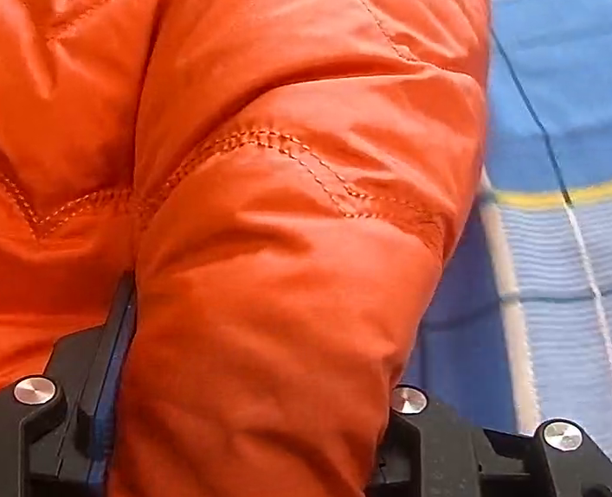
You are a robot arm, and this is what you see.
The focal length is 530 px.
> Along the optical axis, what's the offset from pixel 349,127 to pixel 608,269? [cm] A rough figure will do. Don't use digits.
nine centimetres
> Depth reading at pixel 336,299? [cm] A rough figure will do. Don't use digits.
eight centimetres
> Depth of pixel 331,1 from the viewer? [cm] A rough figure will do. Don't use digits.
eleven centimetres
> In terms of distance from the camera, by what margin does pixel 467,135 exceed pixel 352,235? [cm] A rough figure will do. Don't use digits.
three centimetres
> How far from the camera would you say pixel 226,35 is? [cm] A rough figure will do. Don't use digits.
eleven centimetres
